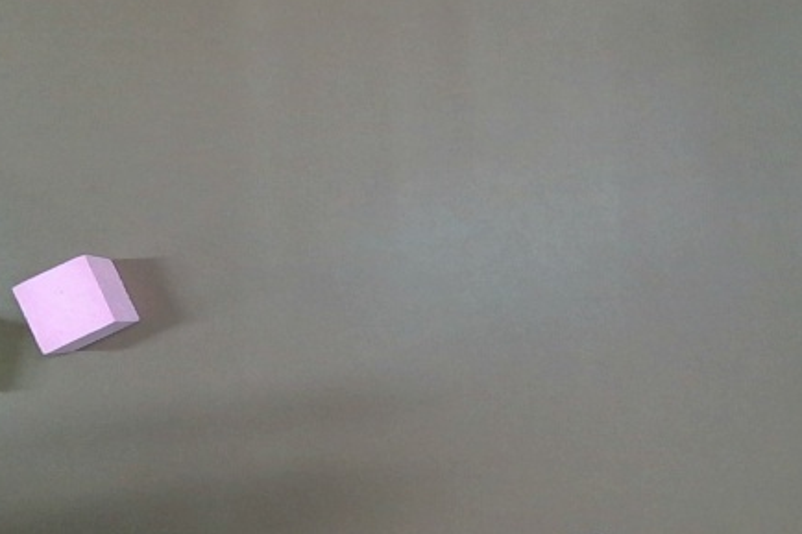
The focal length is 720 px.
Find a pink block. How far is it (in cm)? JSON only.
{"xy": [74, 303], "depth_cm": 55.9}
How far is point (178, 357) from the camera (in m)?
0.619
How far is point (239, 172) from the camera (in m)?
0.625
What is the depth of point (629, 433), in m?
0.626
